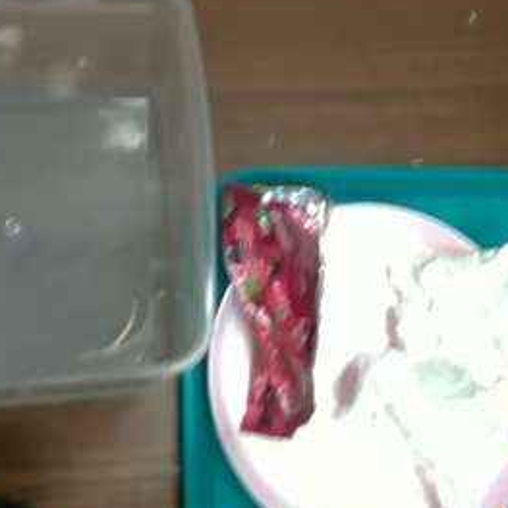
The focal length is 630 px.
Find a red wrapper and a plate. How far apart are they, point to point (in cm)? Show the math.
Red wrapper: at (275, 215), depth ≈ 31.3 cm
Plate: at (335, 485), depth ≈ 32.6 cm
Offset in the image plane ≈ 14.5 cm
Depth offset = 32.6 - 31.3 = 1.3 cm
Straight-line distance = √(offset in the image plane² + depth offset²) = √(14.5² + 1.3²) = 14.6 cm
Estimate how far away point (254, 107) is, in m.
0.403
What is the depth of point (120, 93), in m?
0.387
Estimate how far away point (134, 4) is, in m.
0.296
